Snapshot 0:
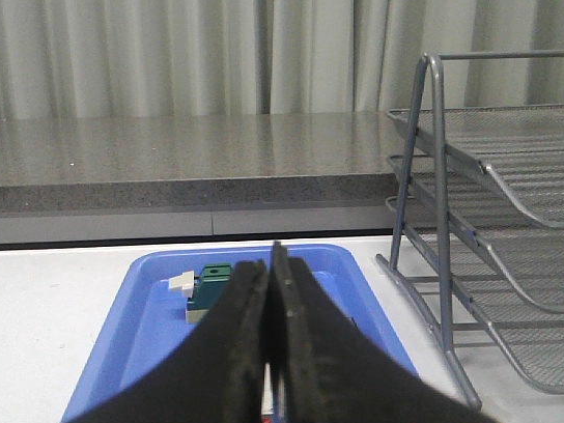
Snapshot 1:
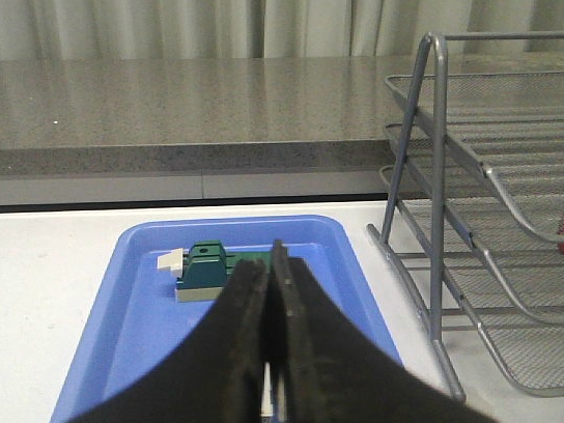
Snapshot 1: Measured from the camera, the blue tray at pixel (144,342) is 47 cm away.
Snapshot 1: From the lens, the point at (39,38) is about 120 cm away.
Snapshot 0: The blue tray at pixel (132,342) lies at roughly 49 cm from the camera.
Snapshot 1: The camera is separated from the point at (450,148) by 42 cm.
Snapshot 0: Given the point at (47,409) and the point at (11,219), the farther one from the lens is the point at (11,219).
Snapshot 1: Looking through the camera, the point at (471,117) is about 58 cm away.
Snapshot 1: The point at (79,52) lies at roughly 122 cm from the camera.
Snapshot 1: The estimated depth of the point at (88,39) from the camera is 122 cm.
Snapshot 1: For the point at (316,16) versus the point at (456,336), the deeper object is the point at (316,16).
